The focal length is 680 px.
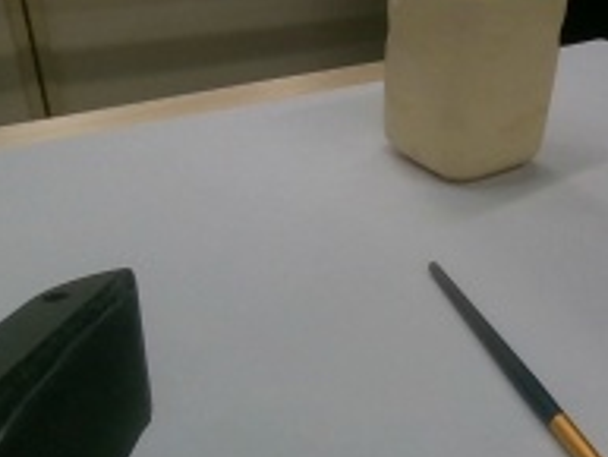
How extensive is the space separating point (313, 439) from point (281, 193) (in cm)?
18.4

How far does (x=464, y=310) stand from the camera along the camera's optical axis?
28.9cm

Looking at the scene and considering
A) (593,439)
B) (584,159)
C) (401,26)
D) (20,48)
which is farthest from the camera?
(20,48)

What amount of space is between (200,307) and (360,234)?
3.72 inches

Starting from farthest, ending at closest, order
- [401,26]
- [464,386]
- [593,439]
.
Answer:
1. [401,26]
2. [464,386]
3. [593,439]

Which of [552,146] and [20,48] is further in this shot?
[20,48]

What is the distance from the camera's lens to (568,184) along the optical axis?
401 mm

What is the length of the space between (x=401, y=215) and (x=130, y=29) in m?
1.32

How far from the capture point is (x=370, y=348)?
0.899ft

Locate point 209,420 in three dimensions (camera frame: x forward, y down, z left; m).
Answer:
(0.243, 0.067, 0.032)

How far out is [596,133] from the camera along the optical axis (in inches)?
18.52

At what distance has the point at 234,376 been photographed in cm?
26.2

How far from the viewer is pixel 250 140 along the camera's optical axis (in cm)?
45.7

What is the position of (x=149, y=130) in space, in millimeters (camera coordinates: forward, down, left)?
(469, -64, 100)

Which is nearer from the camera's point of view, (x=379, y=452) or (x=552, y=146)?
(x=379, y=452)

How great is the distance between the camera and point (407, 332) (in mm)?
283

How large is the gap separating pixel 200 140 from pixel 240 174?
2.29 inches

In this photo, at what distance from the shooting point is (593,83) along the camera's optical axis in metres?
0.57

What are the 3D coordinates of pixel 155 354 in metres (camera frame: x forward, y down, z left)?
(0.274, 0.049, 0.057)

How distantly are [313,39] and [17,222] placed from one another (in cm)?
151.8

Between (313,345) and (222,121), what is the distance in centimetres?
24.9

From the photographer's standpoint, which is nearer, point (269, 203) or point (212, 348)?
point (212, 348)

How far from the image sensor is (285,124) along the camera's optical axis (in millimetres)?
482
